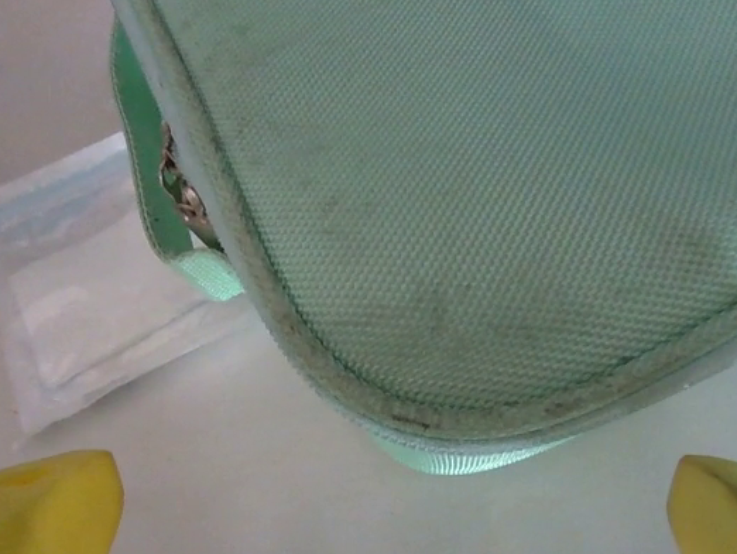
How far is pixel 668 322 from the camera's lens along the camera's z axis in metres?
0.090

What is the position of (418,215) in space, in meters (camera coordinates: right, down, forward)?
(0.010, -0.012, 0.107)

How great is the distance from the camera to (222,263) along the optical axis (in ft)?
0.478

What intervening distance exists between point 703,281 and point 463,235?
42 millimetres

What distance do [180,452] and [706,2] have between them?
0.191 meters

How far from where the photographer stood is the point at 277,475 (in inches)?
6.89

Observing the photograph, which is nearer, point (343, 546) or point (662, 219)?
point (662, 219)

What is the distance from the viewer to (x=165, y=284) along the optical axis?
0.202 m

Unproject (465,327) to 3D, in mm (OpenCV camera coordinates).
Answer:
(17, 9, 94)

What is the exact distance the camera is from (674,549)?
15.3 centimetres

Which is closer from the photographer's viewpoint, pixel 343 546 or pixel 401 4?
pixel 401 4

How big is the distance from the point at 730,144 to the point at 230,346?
156 millimetres

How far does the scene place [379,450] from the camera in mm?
174

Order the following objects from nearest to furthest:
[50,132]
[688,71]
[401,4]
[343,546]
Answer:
[688,71] < [401,4] < [343,546] < [50,132]

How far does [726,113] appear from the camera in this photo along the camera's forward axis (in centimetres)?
10.8

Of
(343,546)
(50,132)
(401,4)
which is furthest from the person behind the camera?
(50,132)

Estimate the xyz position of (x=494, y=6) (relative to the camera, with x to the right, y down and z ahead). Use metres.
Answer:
(0.030, -0.064, 0.131)

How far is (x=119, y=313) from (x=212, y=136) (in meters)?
0.104

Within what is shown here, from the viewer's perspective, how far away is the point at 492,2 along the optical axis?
5.19 inches

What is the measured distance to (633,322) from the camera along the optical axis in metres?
0.091

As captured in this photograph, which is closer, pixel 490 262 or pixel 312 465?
pixel 490 262

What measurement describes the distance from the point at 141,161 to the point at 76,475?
0.300ft

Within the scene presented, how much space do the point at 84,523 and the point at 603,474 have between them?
0.141 metres
